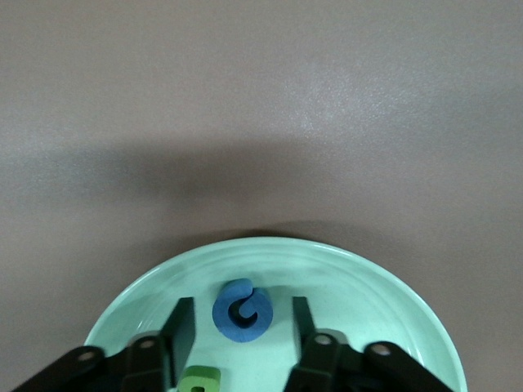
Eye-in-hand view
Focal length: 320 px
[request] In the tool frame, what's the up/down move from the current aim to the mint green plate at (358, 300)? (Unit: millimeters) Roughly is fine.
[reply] 5 mm up
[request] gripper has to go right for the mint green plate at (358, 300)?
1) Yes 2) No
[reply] 1
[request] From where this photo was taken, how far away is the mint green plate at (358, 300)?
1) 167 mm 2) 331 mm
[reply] 1
